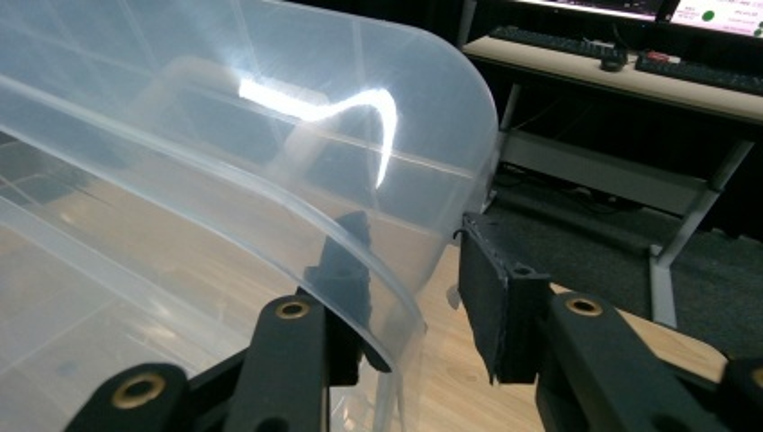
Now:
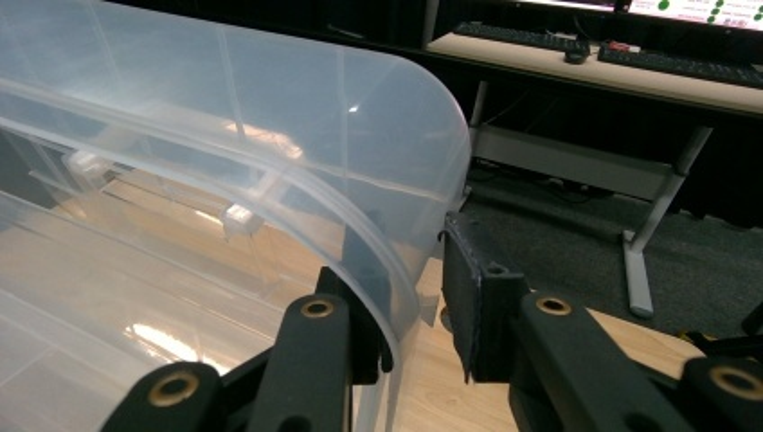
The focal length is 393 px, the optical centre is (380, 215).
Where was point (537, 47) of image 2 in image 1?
[573, 54]
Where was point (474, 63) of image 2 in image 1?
[508, 66]
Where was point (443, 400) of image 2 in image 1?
[464, 376]
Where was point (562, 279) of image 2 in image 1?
[583, 289]
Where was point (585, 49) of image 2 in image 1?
[623, 58]
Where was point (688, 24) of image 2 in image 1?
[732, 36]
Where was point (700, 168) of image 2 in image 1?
[738, 186]
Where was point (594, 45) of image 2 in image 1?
[632, 54]
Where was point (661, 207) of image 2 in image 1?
[692, 223]
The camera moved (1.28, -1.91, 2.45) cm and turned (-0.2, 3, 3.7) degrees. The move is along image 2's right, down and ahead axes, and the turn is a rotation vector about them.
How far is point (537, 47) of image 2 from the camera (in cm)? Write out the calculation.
Match in image 1: (573, 54)
Lens distortion: small
With the camera's turn undone = (573, 54) rotated by (0.2, -3, -3.7) degrees = (538, 45)
Disparity in y = 45 - 47 = -2 px, too small to triangulate
Depth by eye ≈ 118.0 cm
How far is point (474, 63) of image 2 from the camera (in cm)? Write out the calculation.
Match in image 1: (508, 66)
Lens distortion: small
With the camera's turn undone = (508, 66) rotated by (0.2, -3, -3.7) degrees = (476, 59)
Disparity in y = 59 - 63 = -4 px, too small to triangulate
Depth by eye ≈ 100.4 cm
